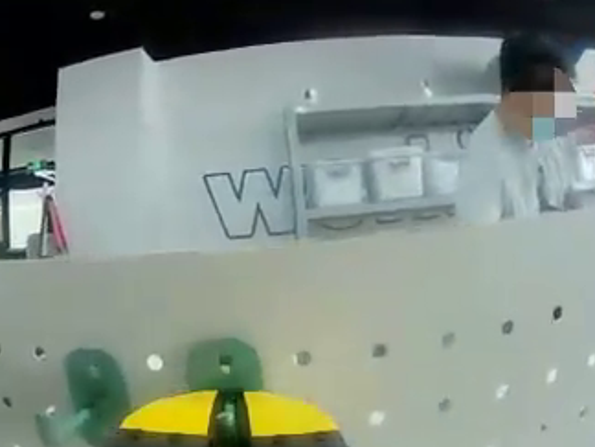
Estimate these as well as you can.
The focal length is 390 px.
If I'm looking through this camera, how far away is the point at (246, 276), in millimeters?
126 millimeters
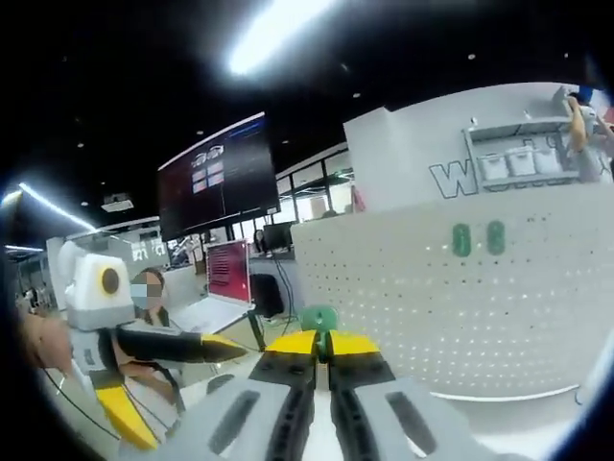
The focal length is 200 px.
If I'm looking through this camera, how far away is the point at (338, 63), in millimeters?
1574 millimeters
